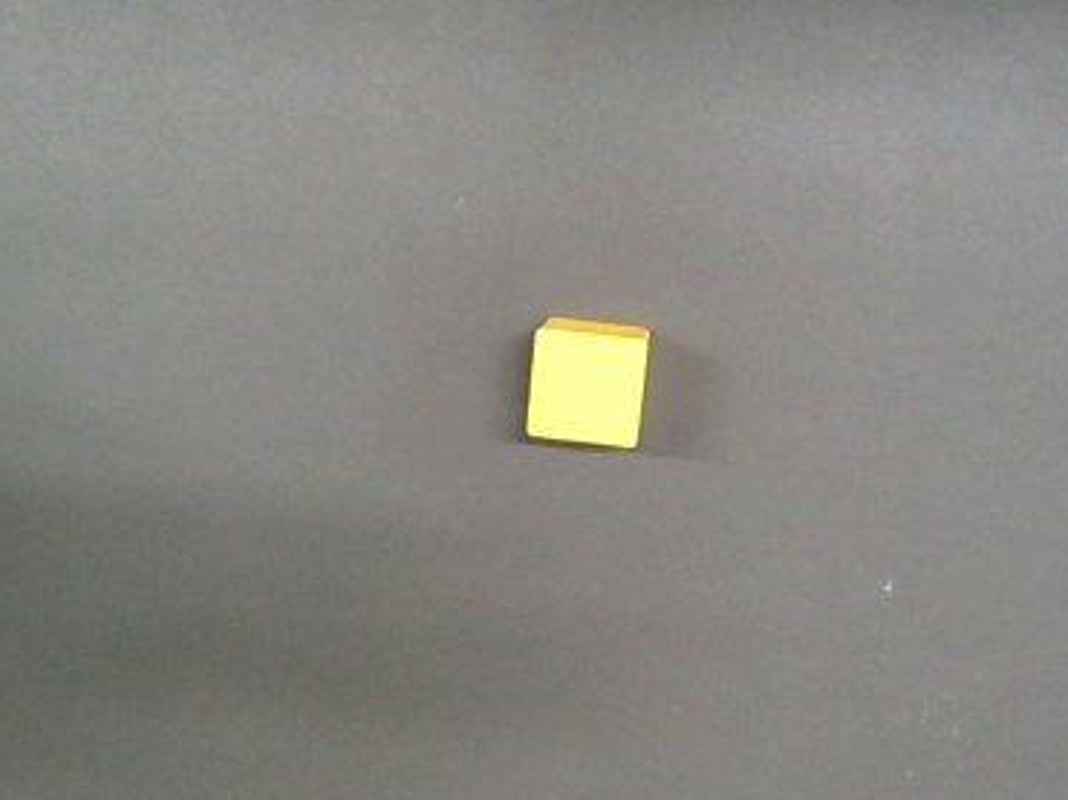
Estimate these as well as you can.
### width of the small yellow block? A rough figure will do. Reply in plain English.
The breadth of the small yellow block is about 5 cm.

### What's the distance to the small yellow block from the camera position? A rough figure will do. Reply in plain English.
The small yellow block has a depth from the camera of 50 cm.

